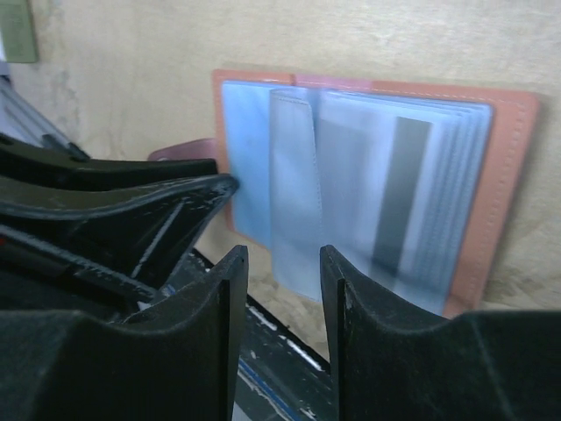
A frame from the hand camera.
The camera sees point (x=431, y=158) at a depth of 0.13 m.
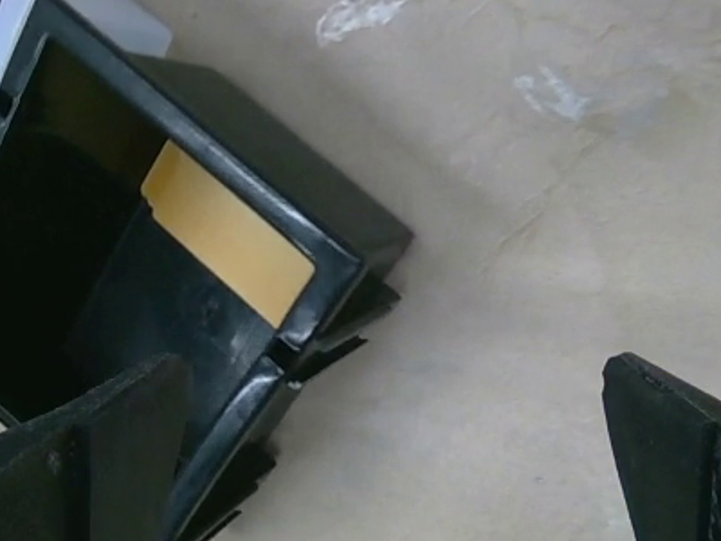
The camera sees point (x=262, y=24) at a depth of 0.26 m.
